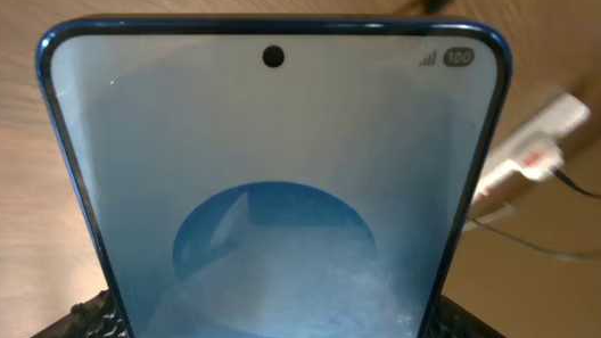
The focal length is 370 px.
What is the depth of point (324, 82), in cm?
6.0
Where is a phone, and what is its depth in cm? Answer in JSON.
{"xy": [274, 140], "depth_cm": 6.5}
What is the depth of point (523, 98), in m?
0.412
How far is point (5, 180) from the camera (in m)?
0.193
